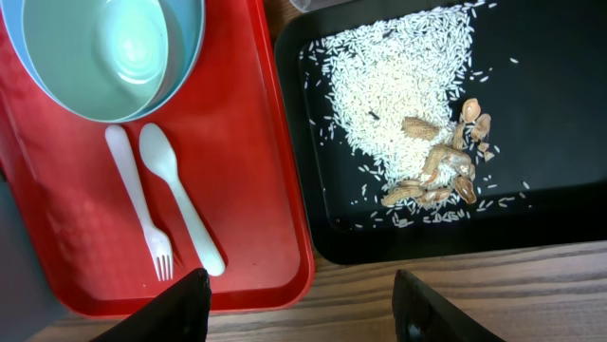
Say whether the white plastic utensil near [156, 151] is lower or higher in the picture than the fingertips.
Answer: higher
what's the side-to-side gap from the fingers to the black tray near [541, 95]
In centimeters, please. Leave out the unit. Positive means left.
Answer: -17.5
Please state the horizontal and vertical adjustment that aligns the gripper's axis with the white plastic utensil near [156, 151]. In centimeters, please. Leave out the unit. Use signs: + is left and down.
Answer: +13.3, +3.0
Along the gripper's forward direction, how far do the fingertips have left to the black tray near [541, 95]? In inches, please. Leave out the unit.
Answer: 6.1
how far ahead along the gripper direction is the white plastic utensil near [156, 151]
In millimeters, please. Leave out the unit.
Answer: 190
